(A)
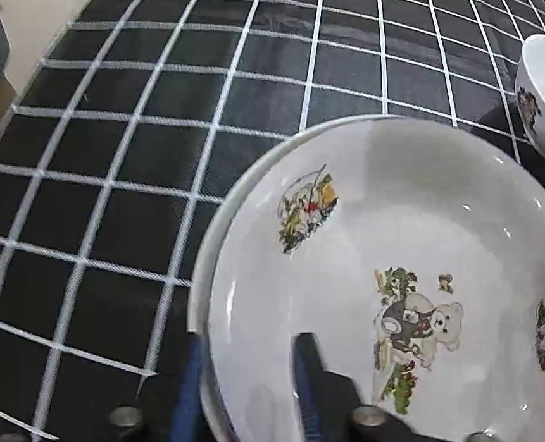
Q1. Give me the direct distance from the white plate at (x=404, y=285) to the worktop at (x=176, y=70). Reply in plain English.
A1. The straight-line distance between the white plate at (x=404, y=285) and the worktop at (x=176, y=70) is 0.192 metres.

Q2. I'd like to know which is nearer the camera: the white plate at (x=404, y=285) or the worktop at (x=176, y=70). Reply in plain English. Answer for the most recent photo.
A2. Of the white plate at (x=404, y=285) and the worktop at (x=176, y=70), the shallower in depth is the white plate.

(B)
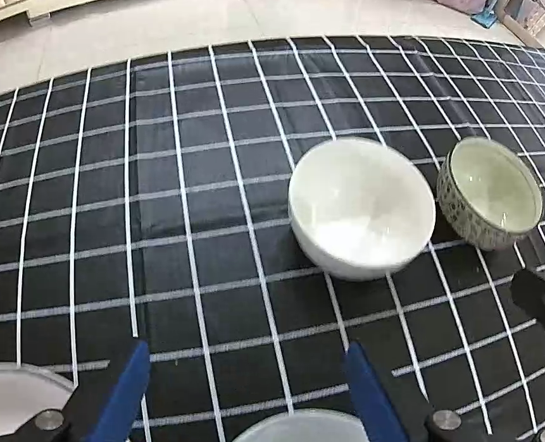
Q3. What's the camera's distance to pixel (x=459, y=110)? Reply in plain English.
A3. Measured from the camera, pixel (x=459, y=110) is 0.426 metres away.

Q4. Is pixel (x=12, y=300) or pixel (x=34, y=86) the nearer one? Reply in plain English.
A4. Out of pixel (x=12, y=300) and pixel (x=34, y=86), closest to the camera is pixel (x=12, y=300).

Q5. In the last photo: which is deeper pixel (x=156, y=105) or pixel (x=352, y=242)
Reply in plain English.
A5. Depth comparison of pixel (x=156, y=105) and pixel (x=352, y=242): the farther is pixel (x=156, y=105).

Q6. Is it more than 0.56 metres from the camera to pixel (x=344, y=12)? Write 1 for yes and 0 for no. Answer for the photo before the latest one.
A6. 0

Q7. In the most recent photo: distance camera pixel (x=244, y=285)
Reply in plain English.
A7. Measured from the camera, pixel (x=244, y=285) is 0.291 metres away.

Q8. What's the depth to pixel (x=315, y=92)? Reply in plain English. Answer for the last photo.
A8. From where the picture was taken, pixel (x=315, y=92) is about 0.412 metres away.

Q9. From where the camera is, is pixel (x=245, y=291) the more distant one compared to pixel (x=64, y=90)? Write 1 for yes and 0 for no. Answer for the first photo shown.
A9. 0

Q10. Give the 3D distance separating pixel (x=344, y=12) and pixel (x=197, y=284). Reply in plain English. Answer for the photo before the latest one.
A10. Pixel (x=344, y=12) and pixel (x=197, y=284) sit about 0.253 metres from each other.

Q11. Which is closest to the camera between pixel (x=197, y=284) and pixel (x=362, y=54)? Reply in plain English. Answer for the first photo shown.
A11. In the comparison between pixel (x=197, y=284) and pixel (x=362, y=54), the closer to the camera is pixel (x=197, y=284).

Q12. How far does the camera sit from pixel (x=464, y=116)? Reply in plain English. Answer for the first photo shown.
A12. The range from the camera to pixel (x=464, y=116) is 0.238 metres.

